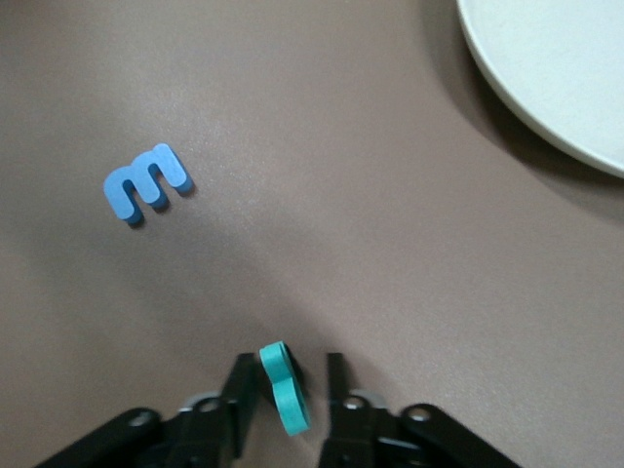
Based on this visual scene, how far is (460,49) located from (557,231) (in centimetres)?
10.0

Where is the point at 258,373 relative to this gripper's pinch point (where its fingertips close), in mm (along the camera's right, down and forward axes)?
(-13, -1, -4)

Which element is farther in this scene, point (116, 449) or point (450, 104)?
point (450, 104)

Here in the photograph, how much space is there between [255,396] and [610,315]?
155mm

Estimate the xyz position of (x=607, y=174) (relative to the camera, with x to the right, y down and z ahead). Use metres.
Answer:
(0.135, -0.028, 0.172)

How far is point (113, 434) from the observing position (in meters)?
0.102

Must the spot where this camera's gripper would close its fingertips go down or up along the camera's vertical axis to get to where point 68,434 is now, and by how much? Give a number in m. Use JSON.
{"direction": "down", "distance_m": 0.024}

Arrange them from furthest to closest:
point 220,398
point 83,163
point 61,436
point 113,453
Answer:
point 83,163 > point 61,436 > point 220,398 > point 113,453

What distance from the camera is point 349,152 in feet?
0.586

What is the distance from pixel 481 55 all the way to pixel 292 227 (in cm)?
10.8

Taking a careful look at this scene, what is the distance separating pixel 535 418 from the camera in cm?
15.2

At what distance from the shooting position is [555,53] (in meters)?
0.180

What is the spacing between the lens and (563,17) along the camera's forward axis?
18.4 centimetres

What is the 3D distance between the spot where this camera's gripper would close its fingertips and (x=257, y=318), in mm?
27

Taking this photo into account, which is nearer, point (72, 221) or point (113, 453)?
point (113, 453)

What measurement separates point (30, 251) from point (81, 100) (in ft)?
0.258

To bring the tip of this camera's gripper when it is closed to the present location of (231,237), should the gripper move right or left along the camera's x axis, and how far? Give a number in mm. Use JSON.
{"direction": "left", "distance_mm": 27}

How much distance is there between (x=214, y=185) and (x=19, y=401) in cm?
12.5

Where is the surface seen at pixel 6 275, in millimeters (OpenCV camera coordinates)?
(-142, 18, 172)

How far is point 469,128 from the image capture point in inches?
7.03

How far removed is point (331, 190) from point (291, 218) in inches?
0.89

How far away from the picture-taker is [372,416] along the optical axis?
0.112 m

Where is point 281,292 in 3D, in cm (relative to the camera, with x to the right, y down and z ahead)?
(-1.5, 2.5, 16.6)

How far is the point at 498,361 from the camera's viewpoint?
0.157 meters

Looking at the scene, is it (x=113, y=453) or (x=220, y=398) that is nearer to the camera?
(x=113, y=453)

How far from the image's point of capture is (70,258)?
0.567 ft

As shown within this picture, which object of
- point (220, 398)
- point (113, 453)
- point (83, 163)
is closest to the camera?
point (113, 453)
